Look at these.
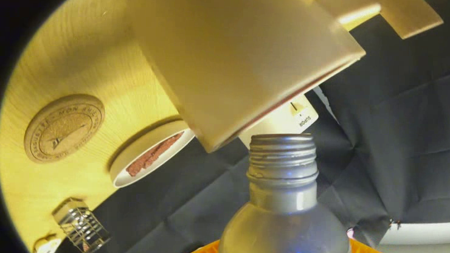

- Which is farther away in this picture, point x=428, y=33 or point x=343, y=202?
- Point x=343, y=202
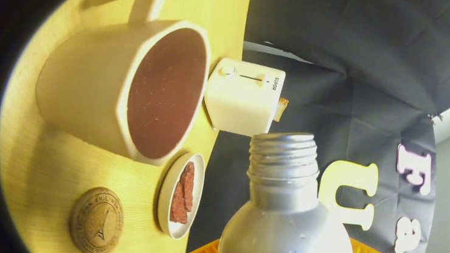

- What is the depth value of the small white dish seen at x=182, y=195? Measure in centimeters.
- 33.9 cm
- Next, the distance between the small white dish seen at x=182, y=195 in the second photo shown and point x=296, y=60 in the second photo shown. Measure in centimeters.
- 91.5 cm
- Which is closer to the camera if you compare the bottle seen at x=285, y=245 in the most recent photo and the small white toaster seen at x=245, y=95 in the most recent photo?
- The bottle
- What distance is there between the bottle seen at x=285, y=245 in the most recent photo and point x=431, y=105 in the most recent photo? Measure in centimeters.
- 149.0 cm
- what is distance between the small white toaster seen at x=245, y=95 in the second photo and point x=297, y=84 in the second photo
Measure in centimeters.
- 59.5 cm
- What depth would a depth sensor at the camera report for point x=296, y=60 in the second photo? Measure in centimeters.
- 94.4 cm
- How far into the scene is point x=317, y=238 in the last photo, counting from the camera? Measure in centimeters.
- 5.9 cm
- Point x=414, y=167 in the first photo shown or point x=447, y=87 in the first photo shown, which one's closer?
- Point x=447, y=87 in the first photo shown
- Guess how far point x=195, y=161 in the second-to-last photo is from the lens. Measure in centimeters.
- 66.4 cm
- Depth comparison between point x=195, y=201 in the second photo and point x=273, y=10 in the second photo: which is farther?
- Point x=273, y=10 in the second photo
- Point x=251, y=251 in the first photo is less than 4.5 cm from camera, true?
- Nope
